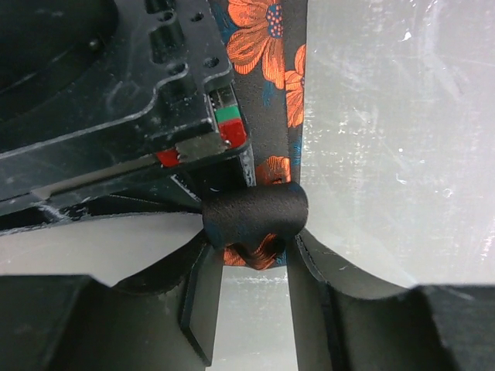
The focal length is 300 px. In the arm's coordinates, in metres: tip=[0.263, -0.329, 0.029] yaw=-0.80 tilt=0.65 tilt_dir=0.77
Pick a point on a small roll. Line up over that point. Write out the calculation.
Small roll: pixel (254, 216)
Spot straight below the gripper: (253, 224)
Error right in the picture ≈ 0.002 m
Error up in the picture ≈ 0.016 m
Picture right, in the arm's axes = (cos(yaw), sin(yaw)) = (cos(-0.80), sin(-0.80)) = (0.697, -0.717)
Picture up, in the arm's axes = (-sin(yaw), cos(yaw)) = (0.717, 0.697)
Move = error right * picture right + error up * picture up = 0.002 * (0.697, -0.717) + 0.016 * (0.717, 0.697) = (0.013, 0.010) m
Target = tip + move = (0.263, -0.329) + (0.013, 0.010) = (0.276, -0.319) m
Distance to move = sqrt(0.013^2 + 0.010^2) = 0.016 m
Already lined up (within 0.02 m)? 0.016 < 0.02, so yes
